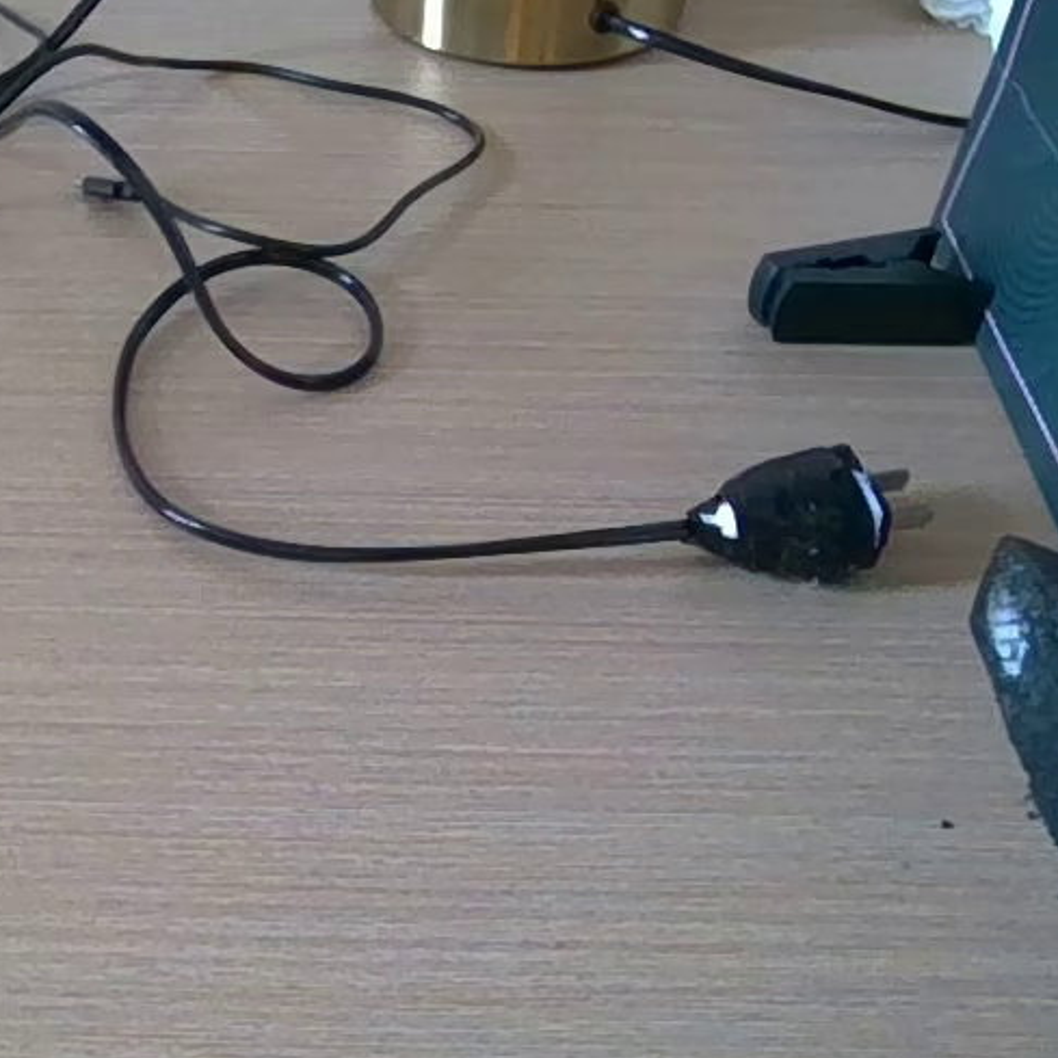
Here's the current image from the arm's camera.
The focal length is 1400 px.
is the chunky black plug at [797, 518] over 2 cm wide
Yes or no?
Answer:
yes
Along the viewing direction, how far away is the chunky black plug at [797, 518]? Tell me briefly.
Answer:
From the viewpoint of this photo, the chunky black plug at [797, 518] is 0.313 m away.
